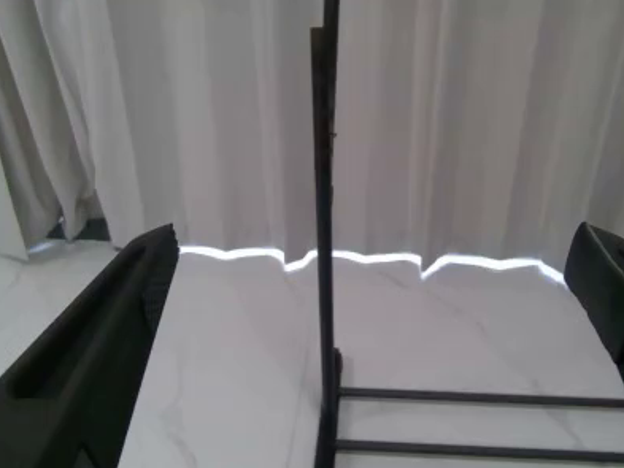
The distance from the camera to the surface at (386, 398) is 1.08 m.
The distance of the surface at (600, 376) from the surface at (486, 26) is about 0.89 m.
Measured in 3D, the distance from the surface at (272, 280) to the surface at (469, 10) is 0.89 m.
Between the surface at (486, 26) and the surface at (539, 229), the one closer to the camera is the surface at (486, 26).
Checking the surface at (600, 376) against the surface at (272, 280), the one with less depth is the surface at (600, 376).
